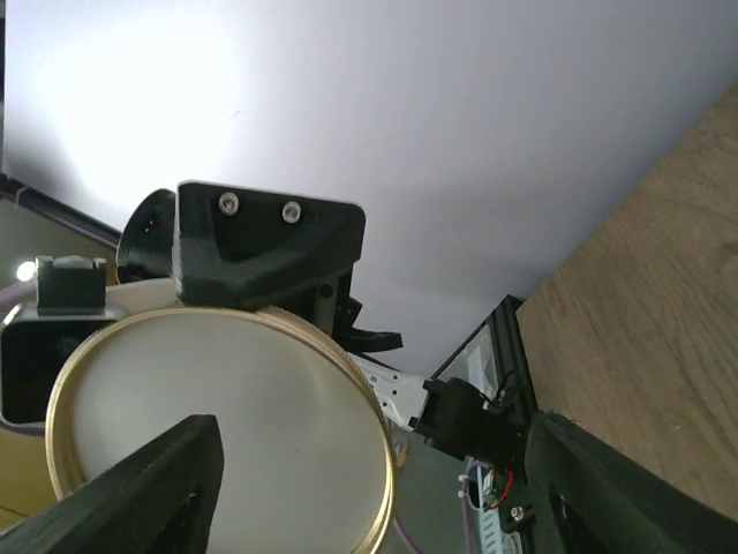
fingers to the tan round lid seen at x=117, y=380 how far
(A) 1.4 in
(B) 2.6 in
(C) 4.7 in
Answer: B
